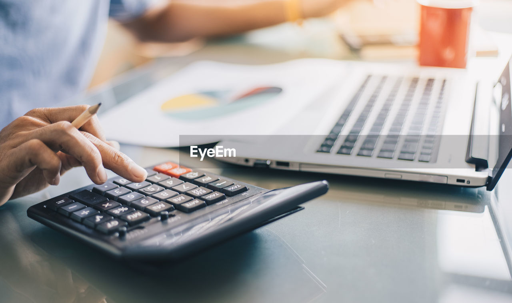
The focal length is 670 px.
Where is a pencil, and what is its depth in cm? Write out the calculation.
Position in the image: (85, 116)
Edge pixels: (73, 126), (101, 103)
Apparent size = sqrt((101 - 73)^2 + (126 - 103)^2) = 36 px
True size ≈ 2.5 cm
Distance from the camera = focal length * true size / apparent size = 670 * 2.5 / 36 = 46.5 cm
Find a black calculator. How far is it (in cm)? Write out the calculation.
Position in the image: (168, 211)
Edge pixels: (31, 217), (326, 191)
Apparent size = sqrt((326 - 31)^2 + (217 - 191)^2) = 296 px
True size ≈ 19.7 cm
Distance from the camera = focal length * true size / apparent size = 670 * 19.7 / 296 = 44.6 cm
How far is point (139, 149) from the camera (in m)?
0.621
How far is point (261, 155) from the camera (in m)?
0.557
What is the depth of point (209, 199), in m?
0.460
